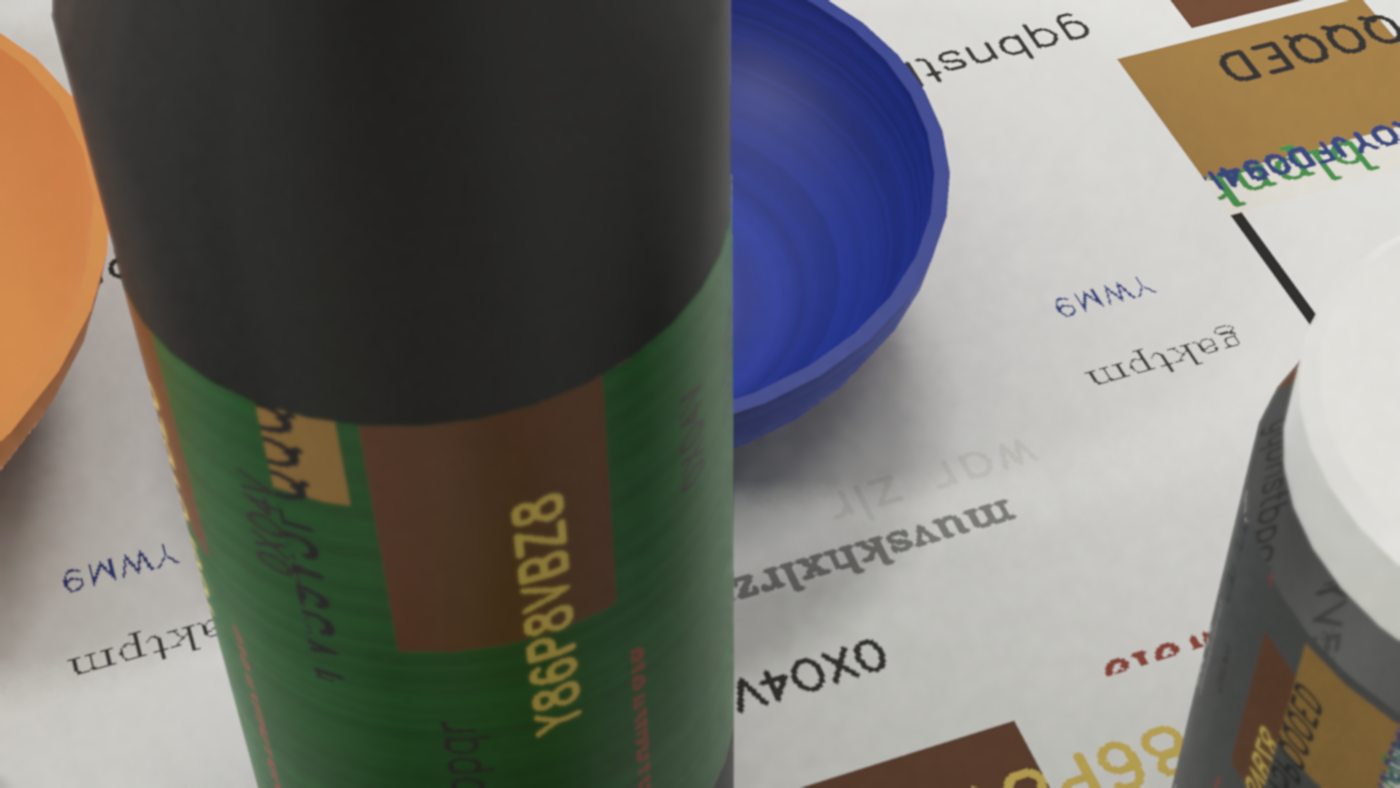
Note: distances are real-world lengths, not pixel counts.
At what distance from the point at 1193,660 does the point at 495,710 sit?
164mm

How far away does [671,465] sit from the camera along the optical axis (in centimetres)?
30.5

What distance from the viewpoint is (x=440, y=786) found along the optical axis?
332 millimetres

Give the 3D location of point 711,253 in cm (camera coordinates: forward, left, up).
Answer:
(29.1, -0.1, 1.7)

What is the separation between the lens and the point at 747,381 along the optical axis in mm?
477

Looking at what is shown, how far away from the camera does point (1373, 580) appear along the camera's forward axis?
272 millimetres

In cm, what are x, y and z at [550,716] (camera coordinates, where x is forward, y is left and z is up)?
(32.4, 2.0, -4.3)

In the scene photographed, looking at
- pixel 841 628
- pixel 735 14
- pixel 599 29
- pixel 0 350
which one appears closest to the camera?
pixel 599 29

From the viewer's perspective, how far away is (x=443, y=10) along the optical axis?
243mm

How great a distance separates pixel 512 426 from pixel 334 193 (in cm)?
4.2

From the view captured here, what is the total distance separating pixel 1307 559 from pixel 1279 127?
262 mm

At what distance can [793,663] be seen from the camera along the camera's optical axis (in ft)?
1.44

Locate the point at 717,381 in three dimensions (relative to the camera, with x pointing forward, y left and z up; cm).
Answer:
(30.9, -0.2, 0.2)

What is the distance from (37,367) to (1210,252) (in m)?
0.24

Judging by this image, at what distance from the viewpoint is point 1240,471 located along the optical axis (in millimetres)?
466

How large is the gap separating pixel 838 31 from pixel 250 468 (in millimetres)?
235

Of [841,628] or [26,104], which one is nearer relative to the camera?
[841,628]

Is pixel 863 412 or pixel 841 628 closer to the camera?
pixel 841 628

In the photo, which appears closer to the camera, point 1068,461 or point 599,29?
point 599,29

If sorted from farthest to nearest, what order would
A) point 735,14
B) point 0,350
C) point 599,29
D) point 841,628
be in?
1. point 735,14
2. point 0,350
3. point 841,628
4. point 599,29

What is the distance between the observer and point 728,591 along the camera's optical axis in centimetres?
35.0

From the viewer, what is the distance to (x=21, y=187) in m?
0.49

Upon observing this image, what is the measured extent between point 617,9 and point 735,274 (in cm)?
24.5
